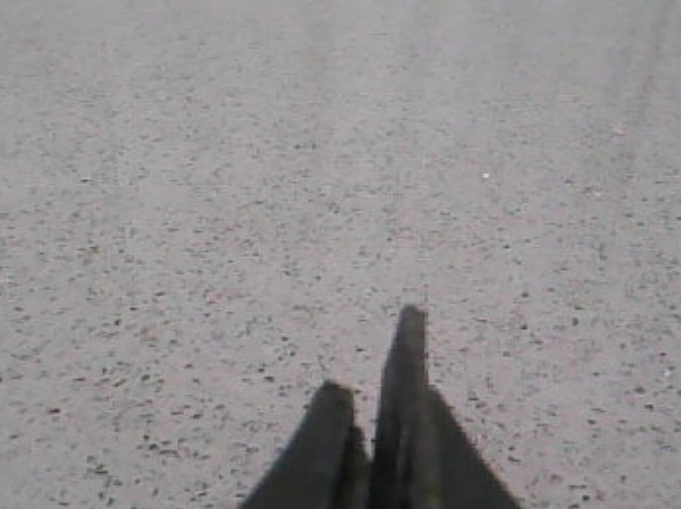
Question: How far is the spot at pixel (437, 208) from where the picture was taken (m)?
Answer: Somewhere near 0.360 m.

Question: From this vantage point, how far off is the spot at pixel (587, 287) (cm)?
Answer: 31.0 cm.

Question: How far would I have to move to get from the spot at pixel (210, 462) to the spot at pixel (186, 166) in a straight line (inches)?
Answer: approx 7.2 in

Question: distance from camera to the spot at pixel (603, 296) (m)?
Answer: 0.303 m from the camera.

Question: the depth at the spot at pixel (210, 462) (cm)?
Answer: Roughly 23.1 cm from the viewpoint.

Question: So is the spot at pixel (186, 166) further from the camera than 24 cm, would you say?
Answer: Yes.

